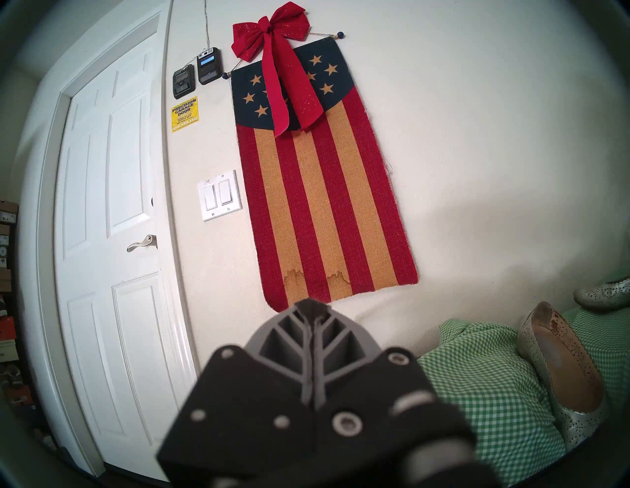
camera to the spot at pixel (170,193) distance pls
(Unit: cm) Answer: Estimated at 66.5 cm.
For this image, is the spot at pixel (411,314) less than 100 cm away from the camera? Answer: yes
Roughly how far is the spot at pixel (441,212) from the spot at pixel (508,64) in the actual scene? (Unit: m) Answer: Around 0.509 m.
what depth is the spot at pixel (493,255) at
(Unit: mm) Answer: The camera is 483 mm from the spot at pixel (493,255).
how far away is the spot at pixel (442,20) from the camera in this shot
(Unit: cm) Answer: That's 57.2 cm.
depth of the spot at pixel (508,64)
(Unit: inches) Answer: Around 20.4 in.
